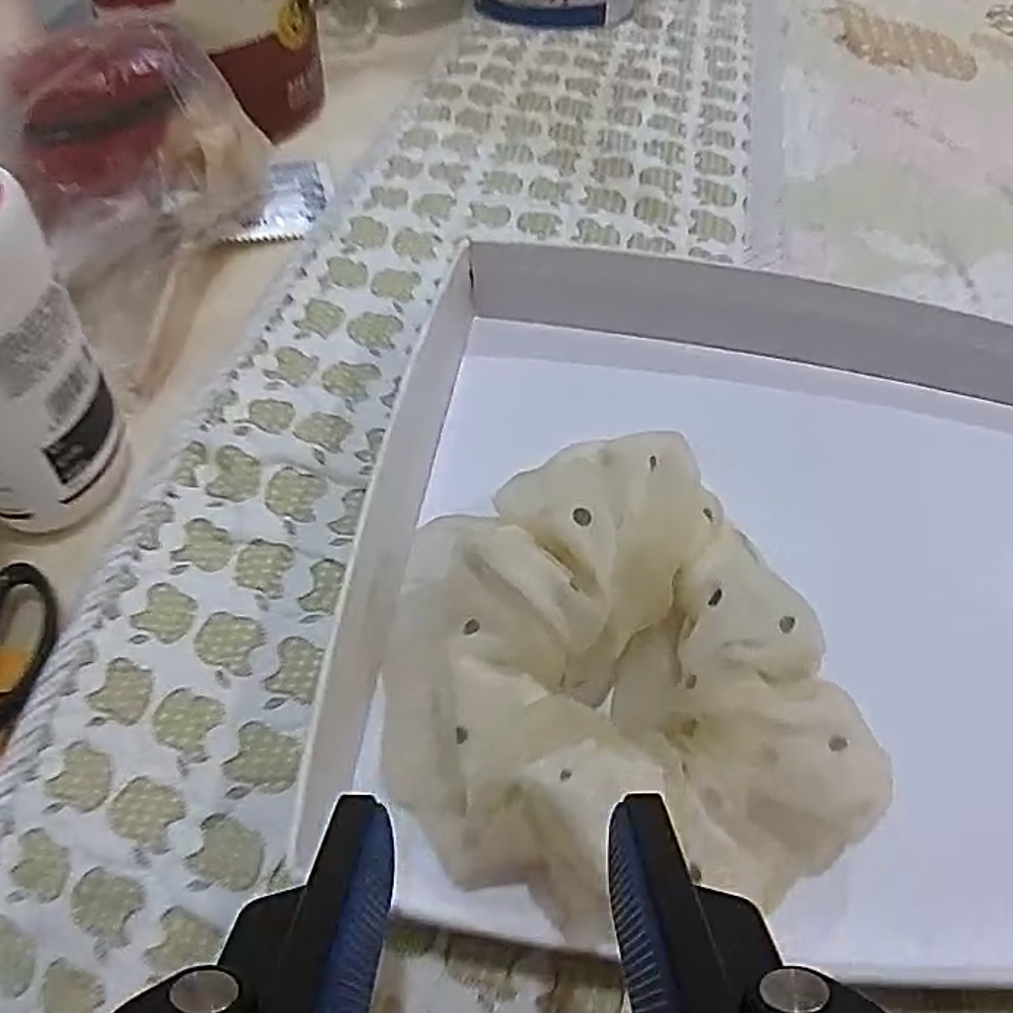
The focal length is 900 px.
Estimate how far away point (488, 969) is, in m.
0.194
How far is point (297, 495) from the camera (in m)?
0.264
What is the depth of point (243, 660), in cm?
23.4
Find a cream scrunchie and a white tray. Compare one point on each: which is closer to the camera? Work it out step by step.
Cream scrunchie: pixel (614, 589), depth ~ 20.6 cm
White tray: pixel (1012, 523), depth ~ 25.9 cm
Compare the depths: 20.6 < 25.9
Closer to the camera: cream scrunchie
